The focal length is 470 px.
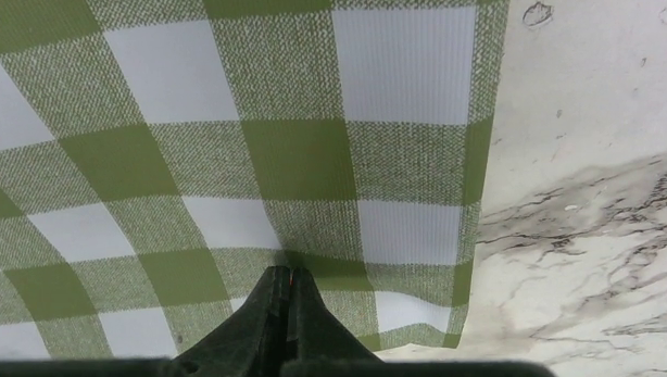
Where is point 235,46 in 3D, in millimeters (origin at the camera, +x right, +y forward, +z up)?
(-21, 100, 30)

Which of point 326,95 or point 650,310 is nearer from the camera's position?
point 326,95

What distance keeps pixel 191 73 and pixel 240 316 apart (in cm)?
5.4

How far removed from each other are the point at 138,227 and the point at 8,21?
6.6cm

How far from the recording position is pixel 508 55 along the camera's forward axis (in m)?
0.113

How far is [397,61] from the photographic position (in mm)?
99

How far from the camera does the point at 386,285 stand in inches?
5.93

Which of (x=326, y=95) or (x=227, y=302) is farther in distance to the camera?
(x=227, y=302)

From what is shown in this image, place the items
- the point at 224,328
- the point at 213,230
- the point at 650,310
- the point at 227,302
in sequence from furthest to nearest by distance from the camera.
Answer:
the point at 650,310
the point at 227,302
the point at 213,230
the point at 224,328

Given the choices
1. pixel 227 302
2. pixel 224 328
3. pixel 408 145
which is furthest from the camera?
pixel 227 302

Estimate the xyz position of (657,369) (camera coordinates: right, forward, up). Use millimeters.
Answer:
(165, 241, -93)

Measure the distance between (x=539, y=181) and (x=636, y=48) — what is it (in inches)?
1.68

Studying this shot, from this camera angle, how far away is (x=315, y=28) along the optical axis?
9.6cm

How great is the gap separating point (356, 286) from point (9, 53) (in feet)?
0.367

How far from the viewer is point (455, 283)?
0.146m

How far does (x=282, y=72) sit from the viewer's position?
4.06 inches

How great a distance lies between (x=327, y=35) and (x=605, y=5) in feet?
0.199

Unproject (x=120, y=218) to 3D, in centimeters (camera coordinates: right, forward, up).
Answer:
(-6.5, 13.9, -0.9)

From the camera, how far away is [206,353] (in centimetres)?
7.7

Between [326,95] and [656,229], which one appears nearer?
[326,95]

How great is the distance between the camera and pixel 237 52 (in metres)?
0.101

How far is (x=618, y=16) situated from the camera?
0.108 meters

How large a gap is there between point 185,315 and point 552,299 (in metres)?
0.143
